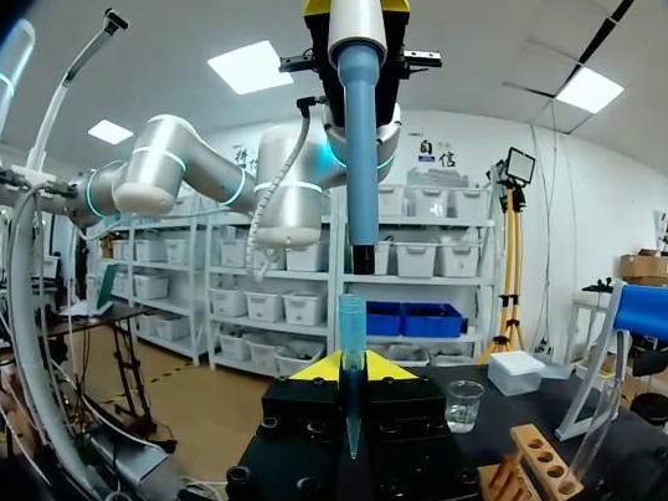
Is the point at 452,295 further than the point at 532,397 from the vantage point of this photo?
Yes

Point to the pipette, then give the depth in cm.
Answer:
(360, 105), 8.6 cm

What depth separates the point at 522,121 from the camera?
2.057 m

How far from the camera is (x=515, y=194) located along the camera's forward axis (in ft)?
5.215

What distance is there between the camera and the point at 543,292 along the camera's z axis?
1.954 metres

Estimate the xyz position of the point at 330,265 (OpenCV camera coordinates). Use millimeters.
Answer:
(-23, 107, 1902)

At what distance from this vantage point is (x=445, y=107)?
2207mm

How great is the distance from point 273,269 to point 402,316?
1.067 metres

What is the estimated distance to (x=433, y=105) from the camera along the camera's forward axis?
2198mm

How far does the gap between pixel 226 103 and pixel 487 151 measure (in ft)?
9.017

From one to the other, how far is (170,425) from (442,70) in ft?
10.708

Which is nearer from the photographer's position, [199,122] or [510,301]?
[510,301]

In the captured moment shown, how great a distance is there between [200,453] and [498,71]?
3.353 metres

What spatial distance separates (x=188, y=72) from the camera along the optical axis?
1.701 metres

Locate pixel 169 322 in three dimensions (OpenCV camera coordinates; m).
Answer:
(-1.774, 0.743, 2.324)

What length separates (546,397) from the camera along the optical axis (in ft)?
1.182

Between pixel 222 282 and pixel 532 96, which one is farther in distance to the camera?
pixel 222 282

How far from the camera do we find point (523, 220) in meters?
2.049
